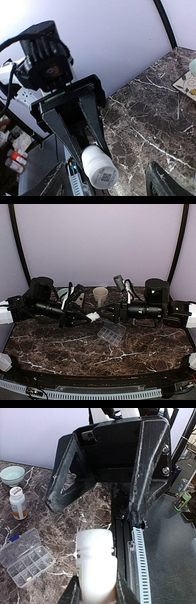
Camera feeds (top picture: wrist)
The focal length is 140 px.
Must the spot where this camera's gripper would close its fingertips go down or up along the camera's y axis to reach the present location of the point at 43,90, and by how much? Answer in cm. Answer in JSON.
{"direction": "up", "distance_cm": 5.9}

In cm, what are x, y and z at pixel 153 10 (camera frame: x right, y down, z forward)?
(30.6, -50.3, 64.8)

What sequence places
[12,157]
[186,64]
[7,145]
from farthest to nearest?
[7,145]
[12,157]
[186,64]

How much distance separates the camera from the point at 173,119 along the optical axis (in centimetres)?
42.2

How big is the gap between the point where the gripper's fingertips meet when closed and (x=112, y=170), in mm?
16

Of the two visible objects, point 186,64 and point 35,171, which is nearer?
point 186,64

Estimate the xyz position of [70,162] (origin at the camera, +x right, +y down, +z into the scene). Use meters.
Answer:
(-0.115, 0.267, 0.532)

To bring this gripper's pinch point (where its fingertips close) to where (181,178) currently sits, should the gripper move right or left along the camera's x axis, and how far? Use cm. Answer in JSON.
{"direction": "right", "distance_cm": 21.0}

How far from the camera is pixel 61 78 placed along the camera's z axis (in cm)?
12.9

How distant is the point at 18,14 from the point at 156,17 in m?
0.724

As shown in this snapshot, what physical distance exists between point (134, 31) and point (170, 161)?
0.638m

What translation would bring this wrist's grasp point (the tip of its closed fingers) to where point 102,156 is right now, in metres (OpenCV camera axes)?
(-0.002, 0.002, 0.030)

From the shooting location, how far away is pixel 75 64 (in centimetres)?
65.8

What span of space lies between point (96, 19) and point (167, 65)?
0.425m

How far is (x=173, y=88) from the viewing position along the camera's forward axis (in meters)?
0.518

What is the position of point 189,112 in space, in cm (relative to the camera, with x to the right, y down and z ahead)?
(30.7, 4.9, 40.1)

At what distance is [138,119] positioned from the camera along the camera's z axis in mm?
514

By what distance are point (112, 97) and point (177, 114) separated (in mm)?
350

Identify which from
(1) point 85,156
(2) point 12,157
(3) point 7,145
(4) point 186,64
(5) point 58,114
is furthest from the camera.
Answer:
(3) point 7,145

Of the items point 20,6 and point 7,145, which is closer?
point 20,6

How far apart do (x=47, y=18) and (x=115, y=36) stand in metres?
0.343

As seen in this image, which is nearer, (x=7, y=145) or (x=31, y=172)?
(x=31, y=172)

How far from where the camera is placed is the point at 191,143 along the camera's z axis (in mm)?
329

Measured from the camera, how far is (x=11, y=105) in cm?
65.1

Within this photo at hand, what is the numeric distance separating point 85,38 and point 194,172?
671 millimetres

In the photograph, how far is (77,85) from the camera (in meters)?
0.180
